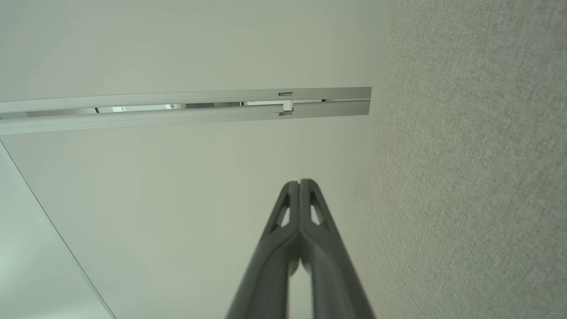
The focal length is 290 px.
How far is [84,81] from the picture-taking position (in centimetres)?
67.4

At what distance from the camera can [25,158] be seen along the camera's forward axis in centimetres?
73.9

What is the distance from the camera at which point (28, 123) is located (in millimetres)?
680

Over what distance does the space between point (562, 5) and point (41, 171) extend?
1.000m

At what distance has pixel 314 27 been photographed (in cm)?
64.1

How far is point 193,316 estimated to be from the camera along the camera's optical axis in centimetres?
113.8

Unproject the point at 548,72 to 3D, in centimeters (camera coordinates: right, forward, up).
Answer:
(13.0, 13.5, 4.3)

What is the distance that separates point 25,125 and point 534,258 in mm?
923

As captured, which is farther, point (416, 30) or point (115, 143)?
point (115, 143)

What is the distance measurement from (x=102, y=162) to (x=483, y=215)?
2.722ft

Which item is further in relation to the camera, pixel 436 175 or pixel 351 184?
pixel 351 184

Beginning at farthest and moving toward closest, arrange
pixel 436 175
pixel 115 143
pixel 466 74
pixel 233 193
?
pixel 233 193 → pixel 115 143 → pixel 436 175 → pixel 466 74

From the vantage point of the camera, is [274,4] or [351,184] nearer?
[274,4]

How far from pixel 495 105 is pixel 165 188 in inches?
31.17

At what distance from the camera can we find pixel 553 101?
0.133m

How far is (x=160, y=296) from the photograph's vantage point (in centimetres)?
105.6

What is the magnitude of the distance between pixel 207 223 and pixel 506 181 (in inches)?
32.65

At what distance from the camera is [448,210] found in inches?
8.57

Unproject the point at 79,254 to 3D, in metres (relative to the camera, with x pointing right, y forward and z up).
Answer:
(-0.653, 0.926, -0.306)

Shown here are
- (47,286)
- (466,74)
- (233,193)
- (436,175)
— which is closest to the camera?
(466,74)

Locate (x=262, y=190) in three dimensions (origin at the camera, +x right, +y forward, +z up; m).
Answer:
(-0.059, 0.842, -0.092)

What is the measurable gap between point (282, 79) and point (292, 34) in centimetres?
10.3

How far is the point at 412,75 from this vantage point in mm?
272
